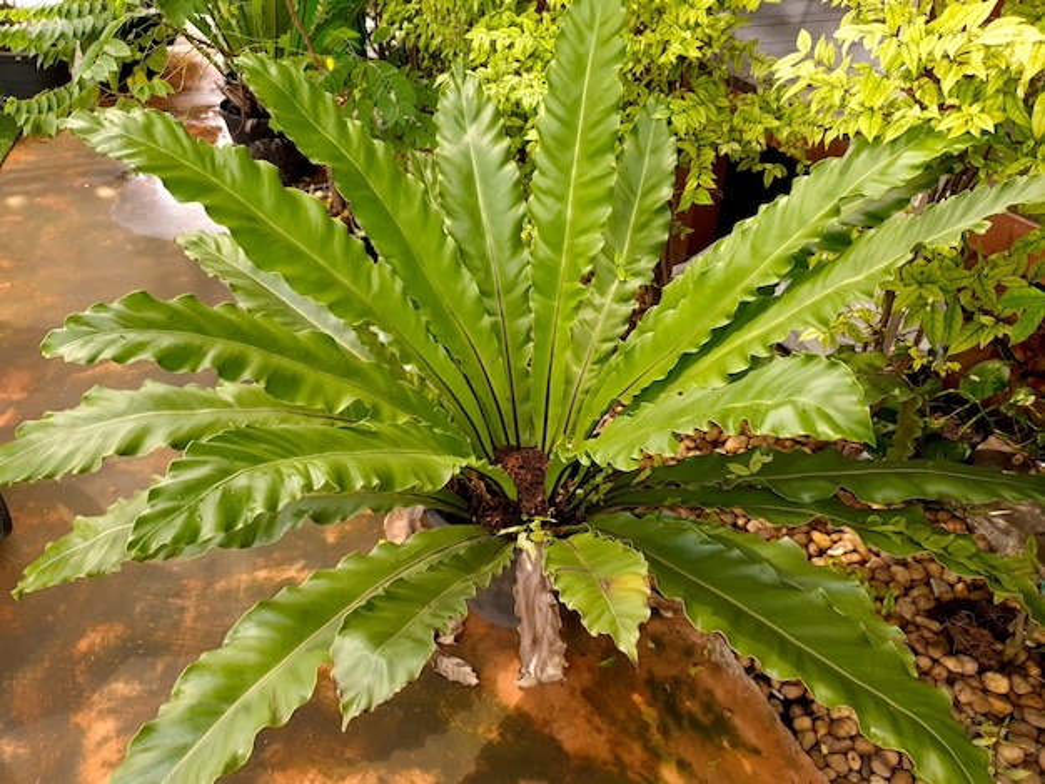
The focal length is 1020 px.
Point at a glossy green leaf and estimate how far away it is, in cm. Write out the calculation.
Location: (282, 234)
Opposite edges: (79, 114), (483, 431)
Apparent size = sqrt((483 - 79)^2 + (431 - 114)^2) = 514 px
Actual size ≈ 65.0 cm
Distance from the camera = focal length * actual size / apparent size = 1020 * 65.0 / 514 = 129.0 cm
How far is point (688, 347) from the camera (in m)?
1.35
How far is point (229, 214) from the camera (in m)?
1.26
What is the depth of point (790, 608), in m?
1.19
